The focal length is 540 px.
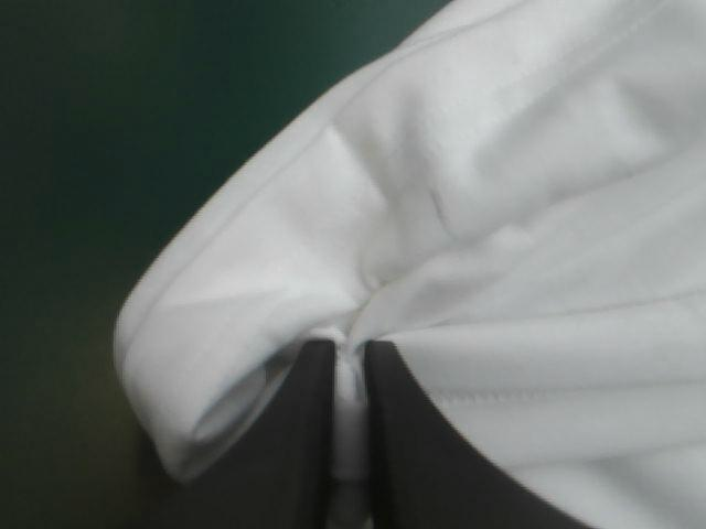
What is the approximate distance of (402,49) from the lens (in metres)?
0.132

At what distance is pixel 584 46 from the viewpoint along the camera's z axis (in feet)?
0.436

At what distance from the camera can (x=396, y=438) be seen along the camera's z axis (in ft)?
0.261

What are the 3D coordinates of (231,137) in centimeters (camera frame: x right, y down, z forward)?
(-2.8, -2.4, 13.1)

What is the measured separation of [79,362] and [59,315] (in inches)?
0.47

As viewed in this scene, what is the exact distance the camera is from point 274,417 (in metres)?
0.085

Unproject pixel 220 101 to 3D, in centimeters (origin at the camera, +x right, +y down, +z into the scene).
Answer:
(-3.1, -3.3, 13.1)

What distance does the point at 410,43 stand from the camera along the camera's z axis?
0.435 ft

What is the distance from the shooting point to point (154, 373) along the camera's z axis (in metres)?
0.114

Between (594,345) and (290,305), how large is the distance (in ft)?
0.228

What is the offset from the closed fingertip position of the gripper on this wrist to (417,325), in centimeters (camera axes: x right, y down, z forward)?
(1.4, -1.1, 0.4)

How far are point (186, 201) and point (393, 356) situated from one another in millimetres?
62

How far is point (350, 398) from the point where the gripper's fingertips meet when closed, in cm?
0.9

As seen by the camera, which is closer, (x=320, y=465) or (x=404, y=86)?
(x=320, y=465)

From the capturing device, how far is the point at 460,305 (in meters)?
0.125

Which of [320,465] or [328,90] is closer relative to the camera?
[320,465]

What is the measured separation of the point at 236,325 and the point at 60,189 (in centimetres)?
5.6

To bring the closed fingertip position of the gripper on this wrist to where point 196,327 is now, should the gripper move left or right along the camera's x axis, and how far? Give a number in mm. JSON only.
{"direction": "left", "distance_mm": 34}

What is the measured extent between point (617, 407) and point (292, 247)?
0.083 metres

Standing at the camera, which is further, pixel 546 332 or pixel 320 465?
pixel 546 332

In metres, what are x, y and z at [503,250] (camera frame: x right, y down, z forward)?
(0.036, 0.003, 0.127)

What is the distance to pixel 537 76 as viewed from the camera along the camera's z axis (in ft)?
0.431

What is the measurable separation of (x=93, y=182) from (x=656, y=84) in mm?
135

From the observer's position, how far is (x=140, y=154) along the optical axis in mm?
131

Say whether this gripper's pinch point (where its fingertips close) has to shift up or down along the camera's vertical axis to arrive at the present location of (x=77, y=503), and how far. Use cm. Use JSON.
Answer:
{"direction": "down", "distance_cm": 3.0}
